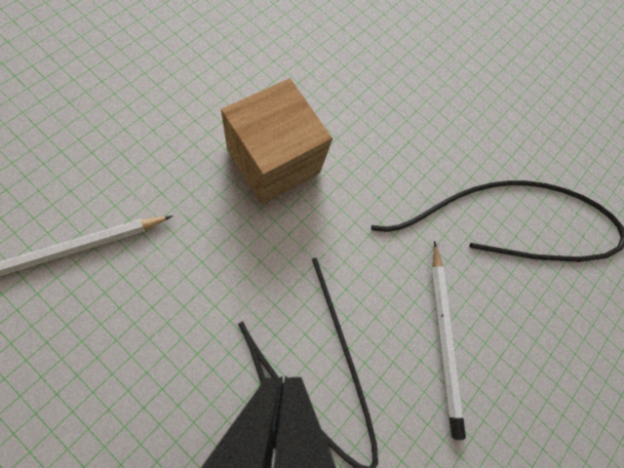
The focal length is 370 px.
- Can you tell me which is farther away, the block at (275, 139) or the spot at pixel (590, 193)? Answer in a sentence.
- I'd go with the spot at pixel (590, 193).
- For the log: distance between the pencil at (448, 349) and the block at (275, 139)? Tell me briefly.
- Somewhere around 161 mm.
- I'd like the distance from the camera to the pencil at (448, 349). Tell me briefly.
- Maybe 227 mm.
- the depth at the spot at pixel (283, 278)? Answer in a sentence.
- Its depth is about 233 mm.
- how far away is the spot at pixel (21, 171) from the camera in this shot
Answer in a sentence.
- The camera is 229 mm from the spot at pixel (21, 171).
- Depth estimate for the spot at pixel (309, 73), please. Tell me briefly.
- 278 mm, roughly.
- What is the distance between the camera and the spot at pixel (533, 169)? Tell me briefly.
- Somewhere near 282 mm.
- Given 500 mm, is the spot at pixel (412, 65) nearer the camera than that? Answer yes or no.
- Yes
